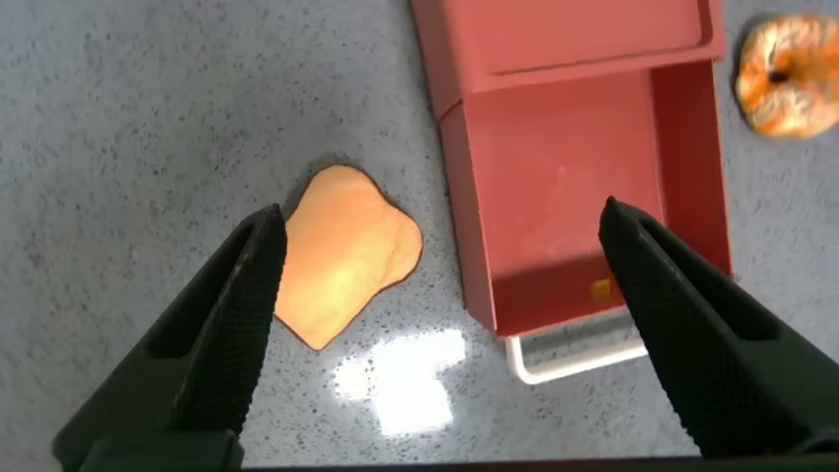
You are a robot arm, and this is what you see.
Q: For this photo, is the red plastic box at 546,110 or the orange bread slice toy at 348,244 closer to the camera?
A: The orange bread slice toy
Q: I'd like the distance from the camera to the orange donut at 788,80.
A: 14.4 inches
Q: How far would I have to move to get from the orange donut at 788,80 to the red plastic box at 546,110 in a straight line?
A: 8.8 inches
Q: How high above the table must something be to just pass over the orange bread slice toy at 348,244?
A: 1.0 inches
